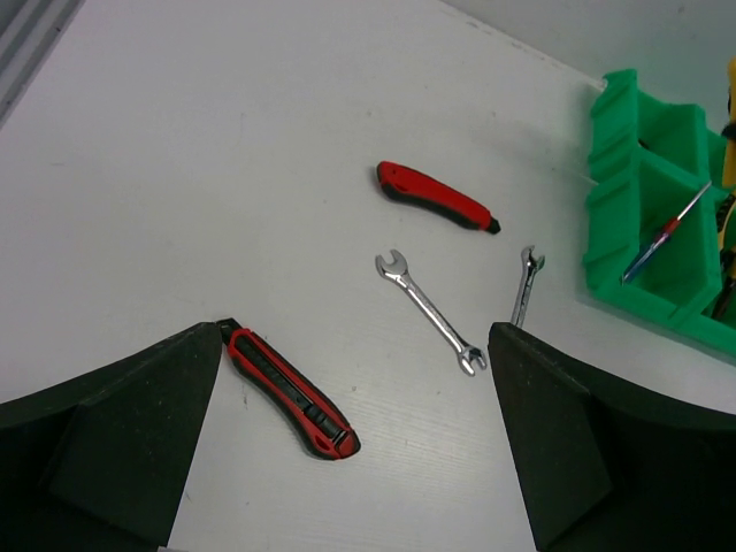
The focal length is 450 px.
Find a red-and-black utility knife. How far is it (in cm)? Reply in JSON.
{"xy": [328, 436], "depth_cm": 36.8}
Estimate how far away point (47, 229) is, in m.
0.362
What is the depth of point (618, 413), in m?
0.074
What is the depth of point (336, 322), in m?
0.420
